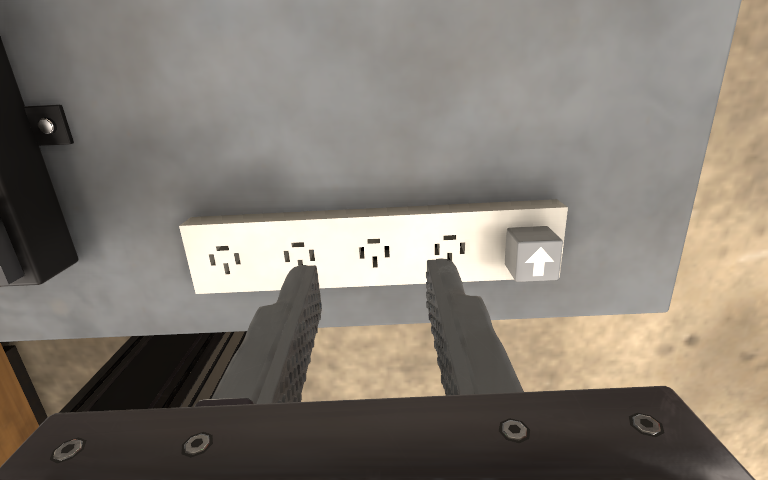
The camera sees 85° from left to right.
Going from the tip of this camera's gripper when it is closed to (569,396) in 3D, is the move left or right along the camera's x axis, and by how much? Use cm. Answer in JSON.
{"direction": "right", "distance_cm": 3.6}

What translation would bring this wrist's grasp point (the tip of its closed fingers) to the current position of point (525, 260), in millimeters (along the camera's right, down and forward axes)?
(89, -5, 90)

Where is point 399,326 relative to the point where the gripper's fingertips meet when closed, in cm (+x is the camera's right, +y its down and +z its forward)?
(5.3, 25.5, 115.7)

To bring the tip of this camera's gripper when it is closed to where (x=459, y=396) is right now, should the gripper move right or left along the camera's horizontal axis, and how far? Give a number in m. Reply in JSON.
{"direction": "right", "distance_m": 0.018}

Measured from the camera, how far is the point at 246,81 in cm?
25.6

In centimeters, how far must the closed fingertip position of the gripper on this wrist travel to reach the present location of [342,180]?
13.1

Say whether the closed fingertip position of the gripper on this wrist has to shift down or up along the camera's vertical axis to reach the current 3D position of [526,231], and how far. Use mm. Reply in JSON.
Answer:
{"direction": "up", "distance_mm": 23}

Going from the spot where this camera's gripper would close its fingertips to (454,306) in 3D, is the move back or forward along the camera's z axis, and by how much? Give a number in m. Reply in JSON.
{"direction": "back", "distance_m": 0.038}

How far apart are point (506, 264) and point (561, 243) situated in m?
0.04

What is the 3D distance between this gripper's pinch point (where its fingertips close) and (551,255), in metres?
0.14

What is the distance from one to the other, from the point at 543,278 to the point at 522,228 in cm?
3.4

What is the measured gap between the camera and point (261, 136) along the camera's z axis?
26.8cm

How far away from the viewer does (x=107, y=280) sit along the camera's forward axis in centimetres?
30.6

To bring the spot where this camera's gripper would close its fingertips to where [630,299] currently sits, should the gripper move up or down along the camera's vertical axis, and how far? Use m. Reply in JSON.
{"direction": "down", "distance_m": 0.027}

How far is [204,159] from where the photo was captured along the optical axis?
0.27 metres

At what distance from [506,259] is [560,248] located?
3.6cm

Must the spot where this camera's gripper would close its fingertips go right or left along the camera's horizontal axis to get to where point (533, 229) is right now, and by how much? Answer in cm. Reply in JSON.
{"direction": "right", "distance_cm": 9.9}

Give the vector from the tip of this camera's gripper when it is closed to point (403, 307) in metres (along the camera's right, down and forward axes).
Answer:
(0.019, 0.033, 0.152)

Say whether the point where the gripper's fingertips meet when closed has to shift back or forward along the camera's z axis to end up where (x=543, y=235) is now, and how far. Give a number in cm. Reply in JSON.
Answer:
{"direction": "forward", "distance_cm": 9.3}

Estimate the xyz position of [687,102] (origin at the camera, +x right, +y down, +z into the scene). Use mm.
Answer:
(189, -86, 261)
